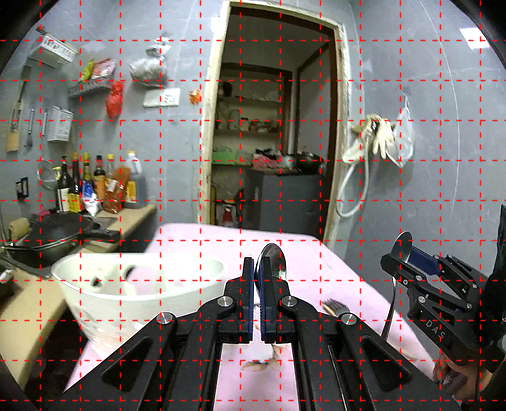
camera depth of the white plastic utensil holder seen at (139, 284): 296mm
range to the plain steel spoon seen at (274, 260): 122mm
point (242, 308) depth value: 76mm
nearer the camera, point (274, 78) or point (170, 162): Point (170, 162)
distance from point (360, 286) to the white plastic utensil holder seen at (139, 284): 433mm
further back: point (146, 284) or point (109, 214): Point (109, 214)
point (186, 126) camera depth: 774mm
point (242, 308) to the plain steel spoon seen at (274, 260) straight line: 50mm
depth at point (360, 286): 334mm
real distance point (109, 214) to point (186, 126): 507mm
